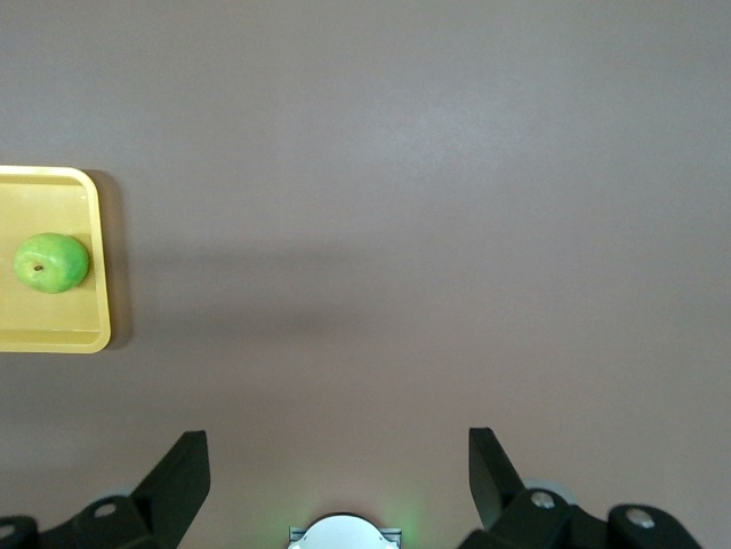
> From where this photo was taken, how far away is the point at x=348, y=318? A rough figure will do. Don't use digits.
Six hundred sixty millimetres
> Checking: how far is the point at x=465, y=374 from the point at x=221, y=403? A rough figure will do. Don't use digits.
Three hundred eighty-three millimetres
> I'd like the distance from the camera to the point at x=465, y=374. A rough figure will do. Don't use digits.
Six hundred seventy-nine millimetres
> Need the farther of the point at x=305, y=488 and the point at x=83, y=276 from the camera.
The point at x=305, y=488
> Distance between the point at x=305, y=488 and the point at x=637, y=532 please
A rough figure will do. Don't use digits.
Seven hundred seventeen millimetres
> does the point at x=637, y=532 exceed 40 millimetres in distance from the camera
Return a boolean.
True
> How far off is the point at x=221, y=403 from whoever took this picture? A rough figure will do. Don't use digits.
Six hundred ninety millimetres
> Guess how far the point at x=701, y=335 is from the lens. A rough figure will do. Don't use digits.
Six hundred sixty-five millimetres
